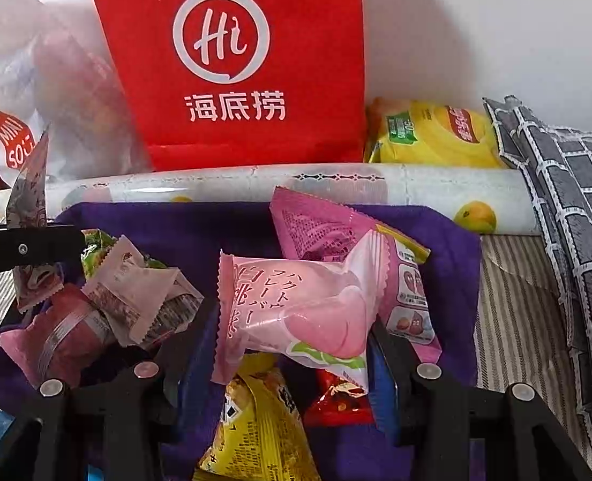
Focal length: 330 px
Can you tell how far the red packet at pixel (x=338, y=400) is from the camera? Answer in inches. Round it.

6 inches

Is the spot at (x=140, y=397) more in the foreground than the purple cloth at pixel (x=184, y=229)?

Yes

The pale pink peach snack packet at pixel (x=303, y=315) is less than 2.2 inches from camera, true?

No

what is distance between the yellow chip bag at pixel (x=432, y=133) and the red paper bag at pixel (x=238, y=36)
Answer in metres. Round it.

0.20 metres

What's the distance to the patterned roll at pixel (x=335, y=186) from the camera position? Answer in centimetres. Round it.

25 centimetres

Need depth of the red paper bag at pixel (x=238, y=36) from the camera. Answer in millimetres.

215 millimetres

